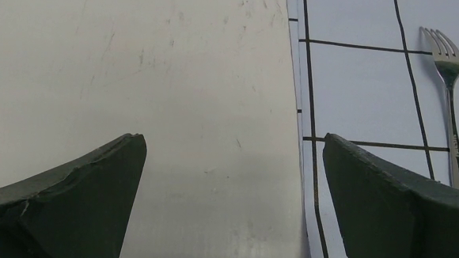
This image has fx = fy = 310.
> What lateral offset separates the fork from the gripper's fingertips? Tell me briefly.
Looks like 6.6 inches to the right.
> The fork: how far in front of the fingers, along the direction the hand points? Tell me briefly.
3.9 inches or so.
